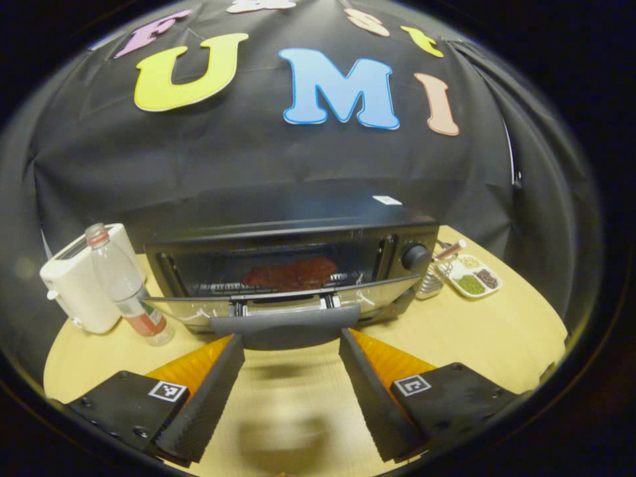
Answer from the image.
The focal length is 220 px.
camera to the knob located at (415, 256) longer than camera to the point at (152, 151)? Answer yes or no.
no
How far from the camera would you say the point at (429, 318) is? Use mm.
approx. 304 millimetres
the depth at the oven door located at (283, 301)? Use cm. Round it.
approx. 14 centimetres
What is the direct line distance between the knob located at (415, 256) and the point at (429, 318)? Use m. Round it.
approx. 0.19 metres
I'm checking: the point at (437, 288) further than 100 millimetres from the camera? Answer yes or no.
yes
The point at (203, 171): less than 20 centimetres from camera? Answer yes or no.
no
